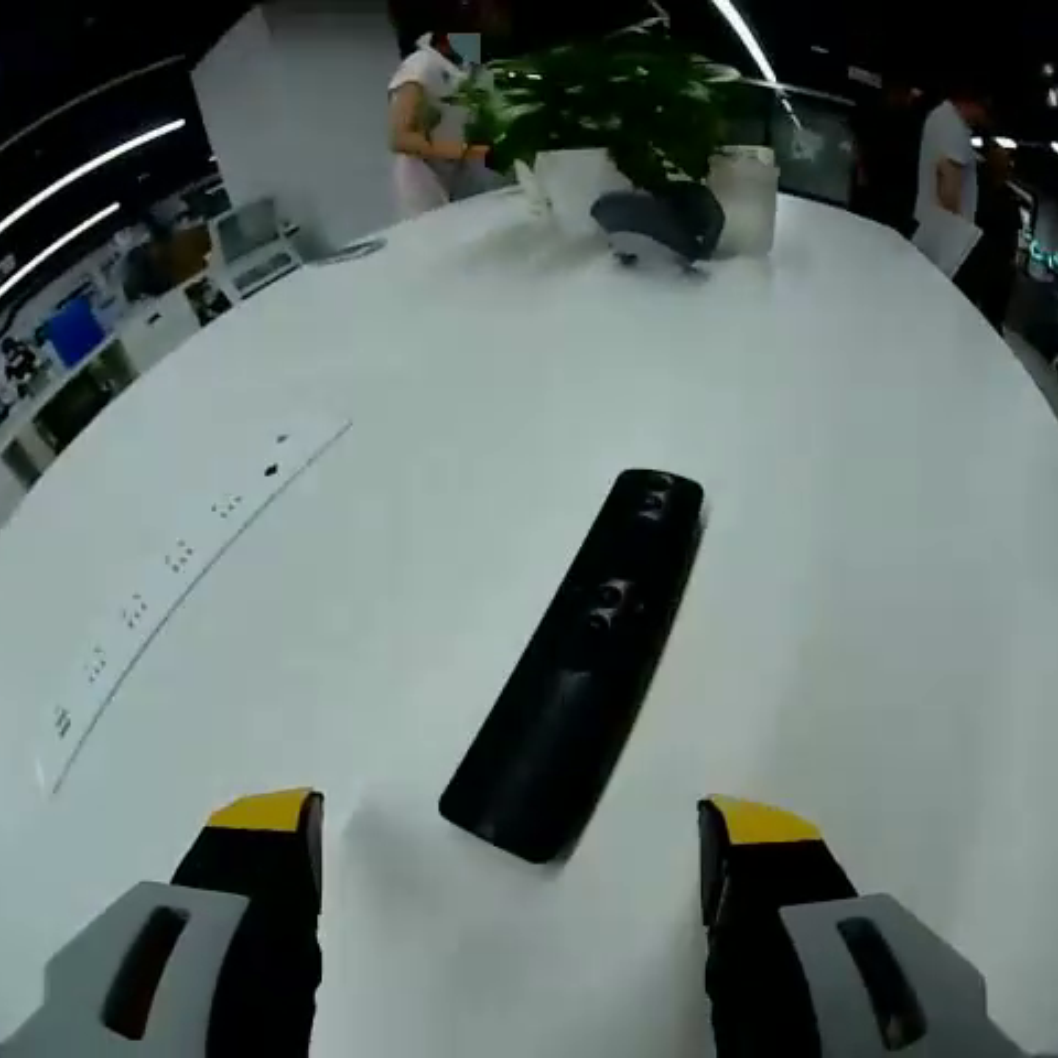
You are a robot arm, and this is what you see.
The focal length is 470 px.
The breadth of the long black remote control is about 4.2 cm.
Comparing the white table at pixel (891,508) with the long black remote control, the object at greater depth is the white table.
